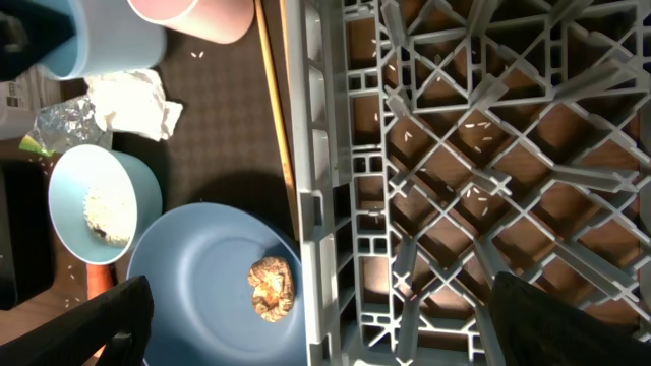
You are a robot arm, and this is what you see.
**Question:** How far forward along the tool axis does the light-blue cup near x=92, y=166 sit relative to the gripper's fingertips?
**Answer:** 9.5 in.

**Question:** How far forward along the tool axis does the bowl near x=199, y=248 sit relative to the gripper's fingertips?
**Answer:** 7.9 in.

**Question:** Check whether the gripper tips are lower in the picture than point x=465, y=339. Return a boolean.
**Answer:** False.

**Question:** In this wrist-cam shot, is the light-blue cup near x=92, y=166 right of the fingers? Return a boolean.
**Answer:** False

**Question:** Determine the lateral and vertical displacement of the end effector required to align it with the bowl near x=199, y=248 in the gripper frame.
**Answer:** 4.9 in to the left, 5.0 in down.

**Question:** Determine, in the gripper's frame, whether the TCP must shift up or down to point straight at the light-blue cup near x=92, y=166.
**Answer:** Down.

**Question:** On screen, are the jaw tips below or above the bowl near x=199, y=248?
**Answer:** Below.

